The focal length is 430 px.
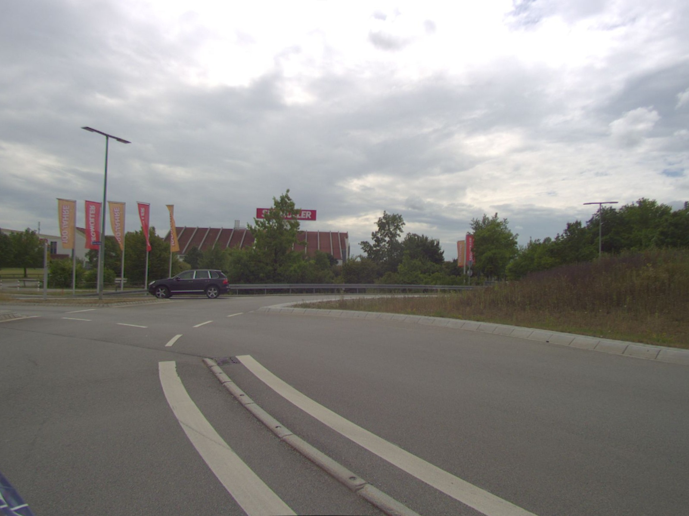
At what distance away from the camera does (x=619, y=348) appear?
8182mm

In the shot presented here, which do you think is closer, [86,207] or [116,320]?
[116,320]

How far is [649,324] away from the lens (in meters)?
12.2

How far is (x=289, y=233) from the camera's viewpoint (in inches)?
1559

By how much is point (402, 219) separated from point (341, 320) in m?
39.7

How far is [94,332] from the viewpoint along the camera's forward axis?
1000 centimetres

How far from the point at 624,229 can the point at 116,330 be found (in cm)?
7490

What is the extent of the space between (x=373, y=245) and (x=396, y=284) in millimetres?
13344

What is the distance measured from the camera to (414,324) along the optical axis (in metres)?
12.8

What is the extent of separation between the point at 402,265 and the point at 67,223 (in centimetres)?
3459

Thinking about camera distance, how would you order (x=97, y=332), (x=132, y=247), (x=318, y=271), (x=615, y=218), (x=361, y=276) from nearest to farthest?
1. (x=97, y=332)
2. (x=318, y=271)
3. (x=361, y=276)
4. (x=132, y=247)
5. (x=615, y=218)

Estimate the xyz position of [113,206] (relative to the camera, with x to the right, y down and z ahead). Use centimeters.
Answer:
(-1975, -431, 3575)

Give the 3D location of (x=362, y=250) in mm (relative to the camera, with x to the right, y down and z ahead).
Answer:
(2177, -972, 52681)

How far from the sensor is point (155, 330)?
1067cm

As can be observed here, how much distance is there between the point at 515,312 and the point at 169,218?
1186 inches

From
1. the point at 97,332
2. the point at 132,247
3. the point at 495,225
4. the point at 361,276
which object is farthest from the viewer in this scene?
the point at 495,225

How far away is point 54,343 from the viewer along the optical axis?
8.29m

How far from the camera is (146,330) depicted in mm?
10602

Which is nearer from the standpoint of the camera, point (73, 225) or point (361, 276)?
point (73, 225)

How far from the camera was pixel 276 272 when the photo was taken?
3994cm

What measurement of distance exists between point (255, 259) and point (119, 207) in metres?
12.4

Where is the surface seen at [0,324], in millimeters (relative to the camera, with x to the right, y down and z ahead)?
(-9622, 1814, 11583)
